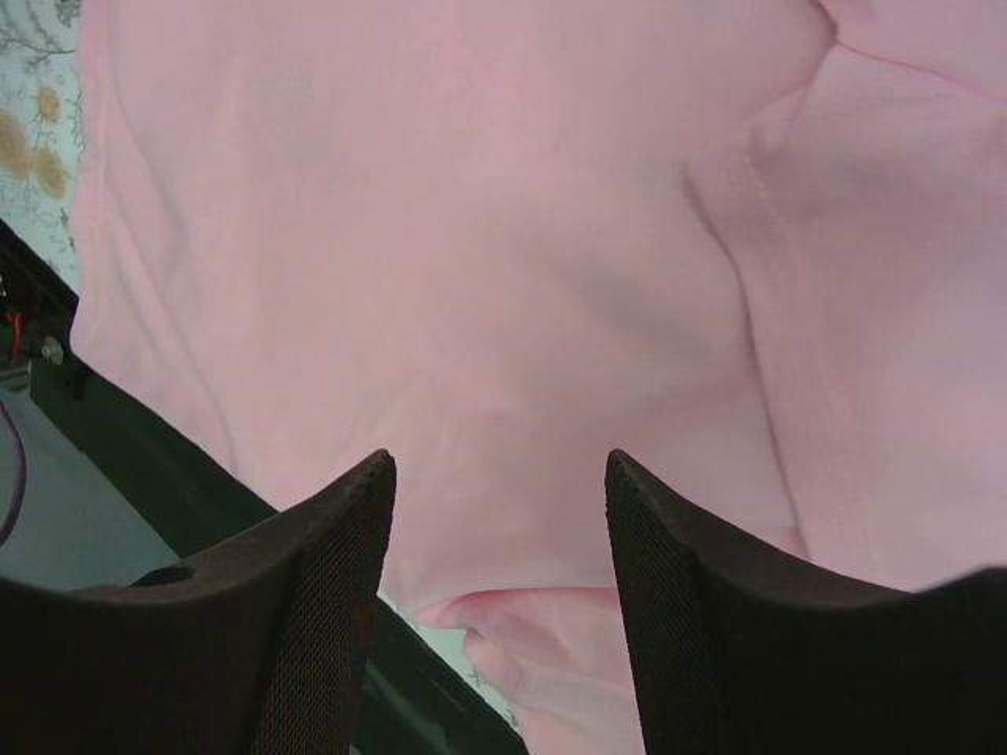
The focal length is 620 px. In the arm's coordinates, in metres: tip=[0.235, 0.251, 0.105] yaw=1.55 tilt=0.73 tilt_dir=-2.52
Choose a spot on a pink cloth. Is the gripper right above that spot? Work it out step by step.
Pink cloth: at (488, 239)
Where the gripper would land: (620, 370)
Gap right in the image ≈ -0.054 m
Gap up in the image ≈ 0.045 m
Image right, in the arm's axes = (cos(yaw), sin(yaw)) = (cos(1.55), sin(1.55)) = (0.021, 1.000)
Image up, in the arm's axes = (-sin(yaw), cos(yaw)) = (-1.000, 0.021)
Move = gap right * image right + gap up * image up = -0.054 * (0.021, 1.000) + 0.045 * (-1.000, 0.021) = (-0.046, -0.053) m
Goal = tip + move = (0.235, 0.251) + (-0.046, -0.053) = (0.189, 0.198) m
Distance to move = sqrt((-0.046)^2 + (-0.053)^2) = 0.070 m
Lined up (within 0.02 m)? 0.070 >= 0.02, so no
